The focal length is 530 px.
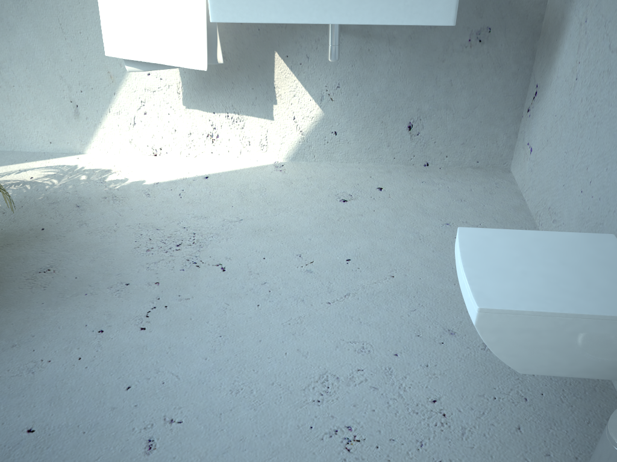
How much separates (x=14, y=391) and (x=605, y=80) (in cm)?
178

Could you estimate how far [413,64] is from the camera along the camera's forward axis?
7.09ft

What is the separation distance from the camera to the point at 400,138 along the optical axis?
2.34m

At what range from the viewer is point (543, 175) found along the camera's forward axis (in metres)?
1.94

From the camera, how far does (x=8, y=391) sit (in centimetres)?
135

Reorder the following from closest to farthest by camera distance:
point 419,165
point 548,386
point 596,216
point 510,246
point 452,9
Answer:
point 510,246 → point 548,386 → point 596,216 → point 452,9 → point 419,165

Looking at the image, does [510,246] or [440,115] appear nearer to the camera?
[510,246]

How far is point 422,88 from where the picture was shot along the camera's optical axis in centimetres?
221

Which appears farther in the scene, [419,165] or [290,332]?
[419,165]

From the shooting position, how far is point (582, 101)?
5.36 ft

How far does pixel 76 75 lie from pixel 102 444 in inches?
66.9

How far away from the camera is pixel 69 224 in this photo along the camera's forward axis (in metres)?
2.01

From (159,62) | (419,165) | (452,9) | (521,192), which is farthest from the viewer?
(419,165)

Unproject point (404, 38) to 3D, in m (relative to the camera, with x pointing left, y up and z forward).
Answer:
(-0.38, 0.76, 2.11)

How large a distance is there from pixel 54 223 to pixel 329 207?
1048 millimetres

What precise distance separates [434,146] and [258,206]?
834mm

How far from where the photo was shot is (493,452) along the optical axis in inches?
47.3

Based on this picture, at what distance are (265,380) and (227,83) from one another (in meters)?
1.38

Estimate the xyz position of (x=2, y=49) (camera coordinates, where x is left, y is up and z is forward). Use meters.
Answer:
(1.32, 0.78, 2.30)

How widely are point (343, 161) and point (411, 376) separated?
1261mm

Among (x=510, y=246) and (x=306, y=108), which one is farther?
(x=306, y=108)

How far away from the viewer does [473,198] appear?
216cm

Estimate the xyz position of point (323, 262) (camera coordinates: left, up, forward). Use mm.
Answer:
(-52, -107, 1802)
